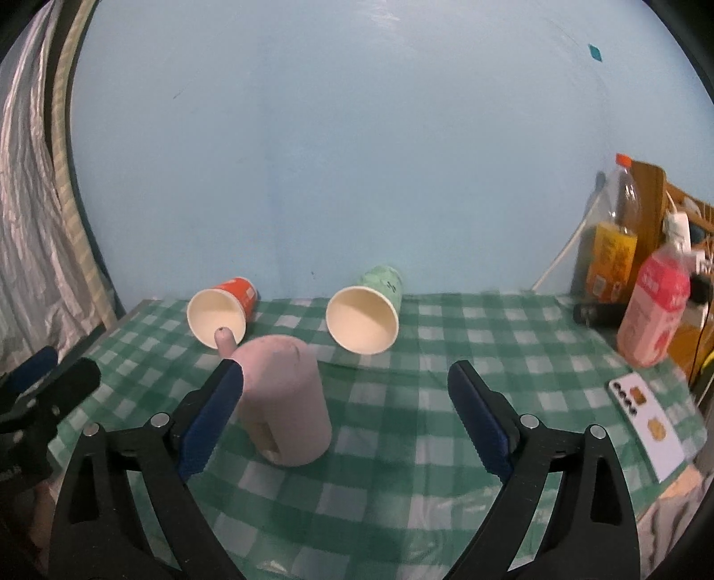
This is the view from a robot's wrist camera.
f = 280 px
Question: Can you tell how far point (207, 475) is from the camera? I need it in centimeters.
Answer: 17.7 centimetres

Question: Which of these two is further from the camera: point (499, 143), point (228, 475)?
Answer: point (499, 143)

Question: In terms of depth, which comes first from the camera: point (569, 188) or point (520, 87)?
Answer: point (520, 87)

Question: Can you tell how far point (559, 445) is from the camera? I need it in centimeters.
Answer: 5.1 centimetres

